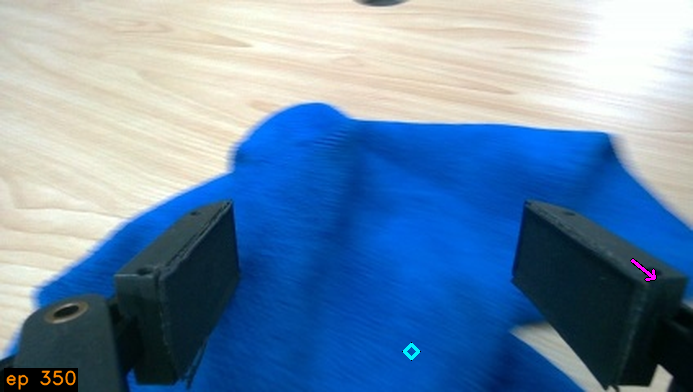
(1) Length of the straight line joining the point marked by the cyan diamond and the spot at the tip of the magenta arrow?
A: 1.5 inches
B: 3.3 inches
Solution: B
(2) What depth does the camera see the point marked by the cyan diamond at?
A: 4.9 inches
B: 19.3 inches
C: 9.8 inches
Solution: A
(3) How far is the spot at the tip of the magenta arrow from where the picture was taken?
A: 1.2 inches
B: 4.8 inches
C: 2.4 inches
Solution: C
